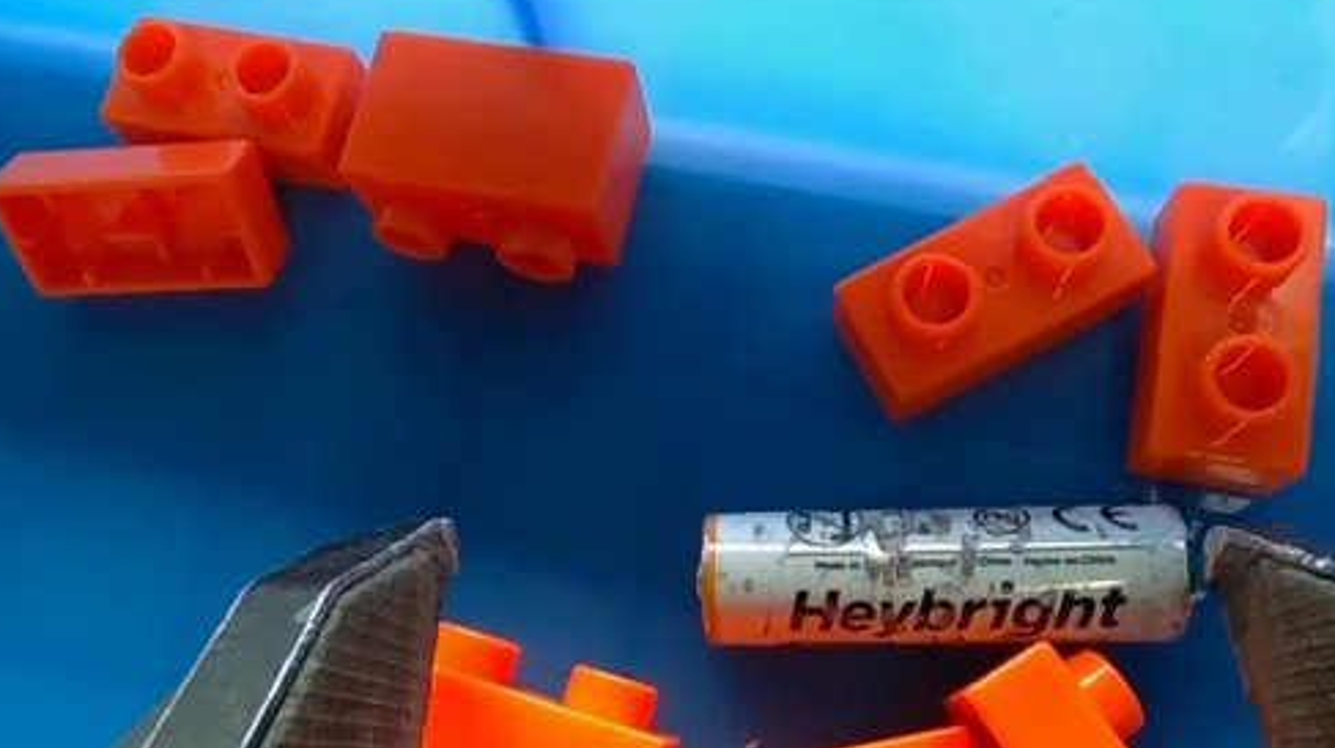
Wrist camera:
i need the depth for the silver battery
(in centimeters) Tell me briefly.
In camera coordinates, the silver battery has a depth of 12 centimetres.

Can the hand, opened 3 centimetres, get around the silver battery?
Yes

